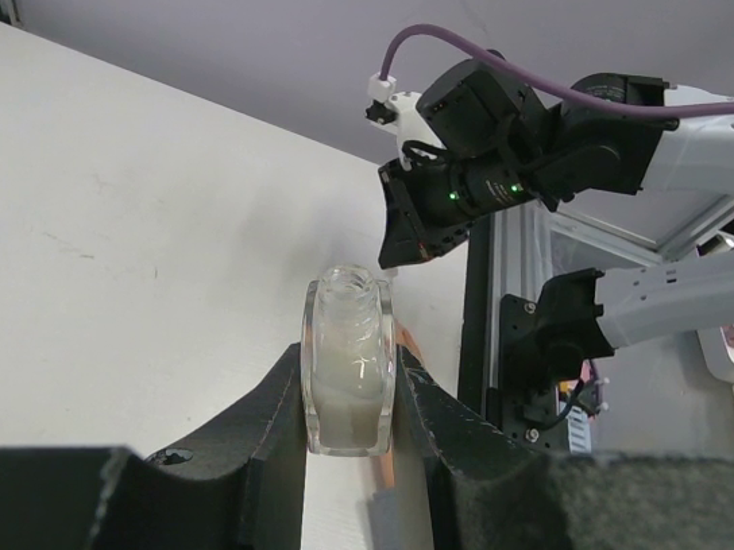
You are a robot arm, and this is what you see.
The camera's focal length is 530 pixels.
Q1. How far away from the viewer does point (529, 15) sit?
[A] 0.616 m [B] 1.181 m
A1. A

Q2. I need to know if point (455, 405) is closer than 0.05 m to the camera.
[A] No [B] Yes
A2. A

